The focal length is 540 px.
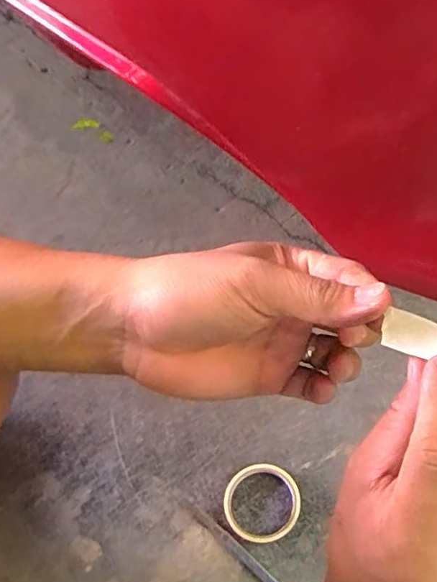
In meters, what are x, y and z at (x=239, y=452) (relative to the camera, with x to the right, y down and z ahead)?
(0.029, 0.209, 0.671)

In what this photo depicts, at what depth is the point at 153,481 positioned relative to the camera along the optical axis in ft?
2.173

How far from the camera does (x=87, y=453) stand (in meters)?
0.692

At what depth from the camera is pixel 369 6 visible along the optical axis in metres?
0.290

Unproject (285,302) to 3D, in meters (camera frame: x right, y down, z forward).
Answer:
(0.031, 0.007, 0.242)

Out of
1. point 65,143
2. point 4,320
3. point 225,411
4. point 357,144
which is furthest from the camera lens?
point 65,143

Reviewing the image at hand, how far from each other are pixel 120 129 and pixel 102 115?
0.159 ft

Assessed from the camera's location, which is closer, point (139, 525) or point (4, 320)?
point (4, 320)

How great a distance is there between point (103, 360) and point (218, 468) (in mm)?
428

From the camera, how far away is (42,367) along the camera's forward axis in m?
0.300

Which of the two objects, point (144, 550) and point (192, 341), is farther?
point (144, 550)

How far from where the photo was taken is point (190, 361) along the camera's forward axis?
27.7 cm

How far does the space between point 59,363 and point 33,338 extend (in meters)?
0.019

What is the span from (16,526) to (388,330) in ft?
1.952

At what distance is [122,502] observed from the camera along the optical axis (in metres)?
0.657

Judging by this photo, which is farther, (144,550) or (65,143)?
(65,143)

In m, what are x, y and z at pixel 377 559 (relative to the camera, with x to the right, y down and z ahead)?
(0.064, 0.108, 0.199)

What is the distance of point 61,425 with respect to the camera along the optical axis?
0.712m

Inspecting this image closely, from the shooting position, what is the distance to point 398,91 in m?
0.296

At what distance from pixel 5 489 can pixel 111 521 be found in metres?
0.140

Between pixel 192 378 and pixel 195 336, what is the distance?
0.121 feet

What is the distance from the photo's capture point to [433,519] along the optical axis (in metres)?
0.181

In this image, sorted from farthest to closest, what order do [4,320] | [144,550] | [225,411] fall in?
[225,411], [144,550], [4,320]
